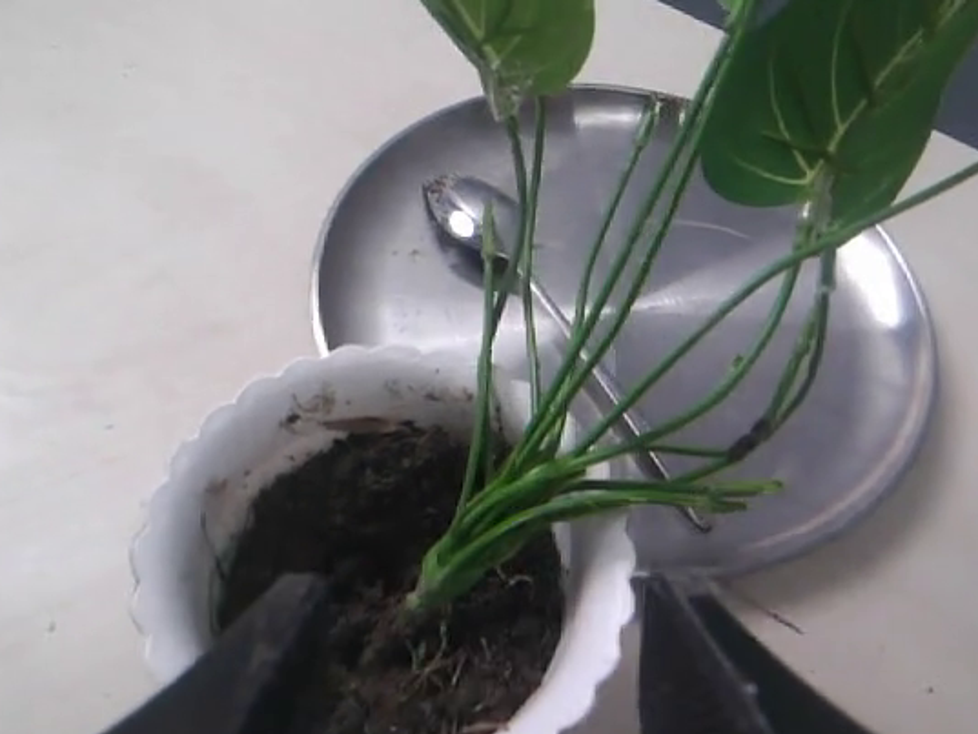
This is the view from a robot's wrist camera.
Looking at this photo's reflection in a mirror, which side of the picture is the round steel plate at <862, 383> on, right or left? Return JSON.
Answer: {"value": "left"}
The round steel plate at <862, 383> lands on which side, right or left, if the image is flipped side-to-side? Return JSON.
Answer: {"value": "left"}
